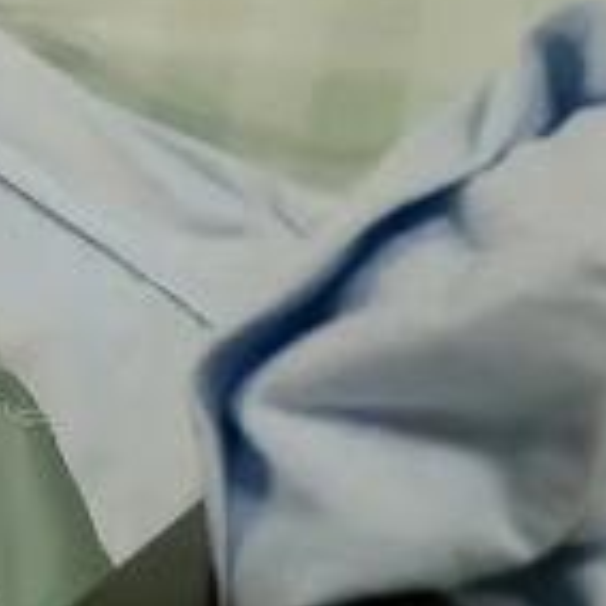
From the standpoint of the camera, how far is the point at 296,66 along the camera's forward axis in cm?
42.2

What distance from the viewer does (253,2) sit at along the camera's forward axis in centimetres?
43.3

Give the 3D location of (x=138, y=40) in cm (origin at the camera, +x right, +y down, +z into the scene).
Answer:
(-7.6, -12.2, 45.3)

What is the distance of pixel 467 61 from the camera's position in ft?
1.287

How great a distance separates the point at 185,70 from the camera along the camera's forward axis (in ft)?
1.450

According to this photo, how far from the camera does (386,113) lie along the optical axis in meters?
0.405

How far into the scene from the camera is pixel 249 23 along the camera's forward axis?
432mm

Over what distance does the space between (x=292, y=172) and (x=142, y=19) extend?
109 millimetres

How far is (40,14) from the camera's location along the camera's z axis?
0.473 metres

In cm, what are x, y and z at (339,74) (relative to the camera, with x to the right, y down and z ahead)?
(1.5, -9.6, 41.4)

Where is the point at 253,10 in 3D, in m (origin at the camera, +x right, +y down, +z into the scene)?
(-0.022, -0.128, 0.432)

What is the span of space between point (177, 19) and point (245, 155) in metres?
0.075

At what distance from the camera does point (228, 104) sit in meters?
0.433

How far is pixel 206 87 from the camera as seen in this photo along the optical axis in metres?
0.437
